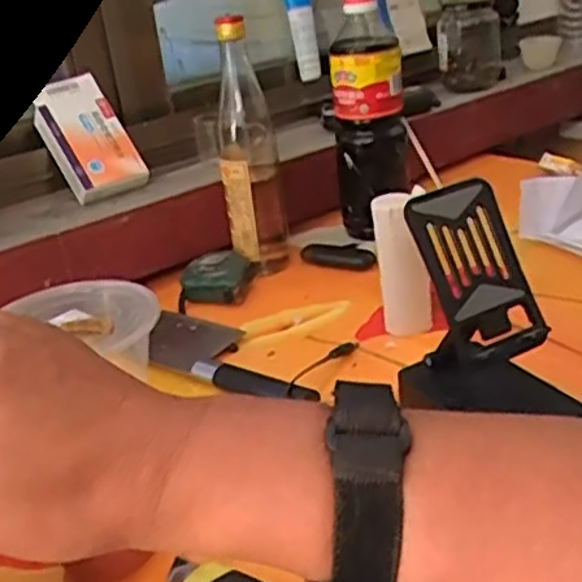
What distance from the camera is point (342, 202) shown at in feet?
2.96

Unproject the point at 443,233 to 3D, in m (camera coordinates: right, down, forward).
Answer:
(0.098, -0.037, 0.501)

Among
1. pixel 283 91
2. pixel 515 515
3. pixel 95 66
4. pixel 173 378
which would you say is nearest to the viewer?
pixel 515 515

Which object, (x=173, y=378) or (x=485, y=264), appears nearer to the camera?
(x=485, y=264)

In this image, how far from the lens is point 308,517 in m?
0.24

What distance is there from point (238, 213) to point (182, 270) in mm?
83

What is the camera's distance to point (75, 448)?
23.8 centimetres

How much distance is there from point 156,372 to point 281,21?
597mm

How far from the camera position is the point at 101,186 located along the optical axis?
2.637 ft

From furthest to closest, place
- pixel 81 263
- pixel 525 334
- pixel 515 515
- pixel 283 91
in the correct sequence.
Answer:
pixel 283 91 → pixel 81 263 → pixel 525 334 → pixel 515 515

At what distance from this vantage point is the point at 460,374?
0.56m

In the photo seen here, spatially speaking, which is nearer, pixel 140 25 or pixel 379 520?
pixel 379 520

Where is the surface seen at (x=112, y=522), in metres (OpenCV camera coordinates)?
(-0.055, 0.071, 0.239)

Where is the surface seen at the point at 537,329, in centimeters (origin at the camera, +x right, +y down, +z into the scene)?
(15.5, 2.4, 49.2)

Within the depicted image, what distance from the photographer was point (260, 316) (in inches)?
29.78

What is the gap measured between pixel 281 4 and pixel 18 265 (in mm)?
526

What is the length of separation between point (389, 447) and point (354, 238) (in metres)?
0.68

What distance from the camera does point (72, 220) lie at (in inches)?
29.97

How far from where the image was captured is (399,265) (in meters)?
0.65

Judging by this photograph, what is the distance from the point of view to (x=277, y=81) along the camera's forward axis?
103.5 cm

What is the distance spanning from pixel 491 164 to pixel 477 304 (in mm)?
549

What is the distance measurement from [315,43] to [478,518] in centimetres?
86.4

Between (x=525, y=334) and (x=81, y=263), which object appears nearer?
(x=525, y=334)
